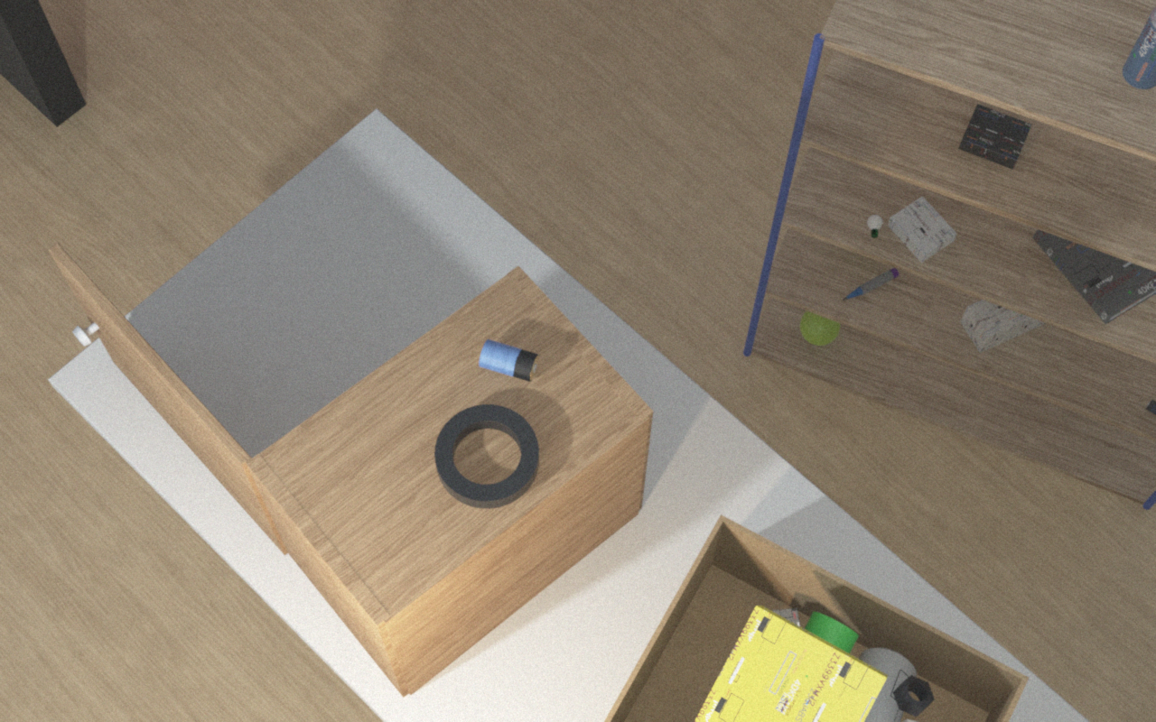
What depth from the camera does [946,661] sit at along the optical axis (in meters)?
2.014

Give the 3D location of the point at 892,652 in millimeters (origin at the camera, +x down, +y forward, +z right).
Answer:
(348, 2011, 376)

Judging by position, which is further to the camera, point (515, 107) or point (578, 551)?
point (515, 107)

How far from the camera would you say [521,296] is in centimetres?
196.8

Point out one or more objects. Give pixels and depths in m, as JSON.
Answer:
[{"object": "nut", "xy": [918, 689], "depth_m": 1.978}]

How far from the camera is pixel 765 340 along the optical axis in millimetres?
3312

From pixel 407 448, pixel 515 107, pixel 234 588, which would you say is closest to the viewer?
pixel 407 448

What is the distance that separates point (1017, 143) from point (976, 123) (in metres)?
0.069

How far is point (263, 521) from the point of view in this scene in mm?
2094

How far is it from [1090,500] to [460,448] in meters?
1.716

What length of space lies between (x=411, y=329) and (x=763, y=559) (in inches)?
23.41

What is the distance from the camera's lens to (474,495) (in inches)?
72.38

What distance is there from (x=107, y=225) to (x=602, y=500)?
1771 millimetres

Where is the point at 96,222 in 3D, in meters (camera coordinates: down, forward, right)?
(-0.283, 3.431, -0.982)

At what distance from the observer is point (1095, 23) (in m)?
2.385

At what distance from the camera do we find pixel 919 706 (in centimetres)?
195.1

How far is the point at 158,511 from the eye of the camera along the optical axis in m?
3.169

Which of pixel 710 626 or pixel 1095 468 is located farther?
pixel 1095 468
